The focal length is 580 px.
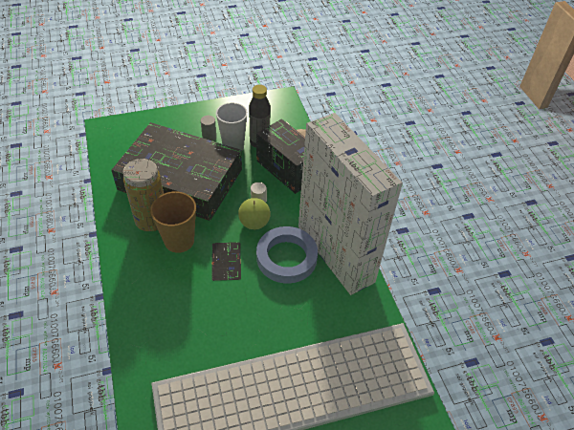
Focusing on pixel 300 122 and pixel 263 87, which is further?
pixel 300 122

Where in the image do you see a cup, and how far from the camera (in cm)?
[232,130], 121.1 cm

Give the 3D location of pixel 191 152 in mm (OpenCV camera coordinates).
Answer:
(-195, -129, 1188)

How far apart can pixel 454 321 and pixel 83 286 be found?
1.294m

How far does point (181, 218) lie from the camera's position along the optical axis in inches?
43.78

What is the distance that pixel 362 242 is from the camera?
0.929 metres

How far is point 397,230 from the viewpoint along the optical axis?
2.232 m

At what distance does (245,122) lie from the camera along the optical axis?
3.997ft

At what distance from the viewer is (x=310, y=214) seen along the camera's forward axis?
1071 mm

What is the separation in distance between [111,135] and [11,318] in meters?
0.984

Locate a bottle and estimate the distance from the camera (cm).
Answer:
(258,112), 121.0 cm

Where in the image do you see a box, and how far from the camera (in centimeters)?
(186, 165), 116.4 centimeters

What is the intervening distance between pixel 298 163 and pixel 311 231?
0.143 metres

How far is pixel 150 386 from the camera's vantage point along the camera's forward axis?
932 mm

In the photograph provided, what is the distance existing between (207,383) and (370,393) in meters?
0.261

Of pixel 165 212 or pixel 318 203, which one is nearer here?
pixel 318 203

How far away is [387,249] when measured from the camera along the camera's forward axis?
7.127 feet

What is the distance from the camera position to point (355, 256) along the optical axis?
97.2 centimetres

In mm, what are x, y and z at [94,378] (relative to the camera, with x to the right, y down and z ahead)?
(-605, 515, 1815)

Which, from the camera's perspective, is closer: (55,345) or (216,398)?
(216,398)
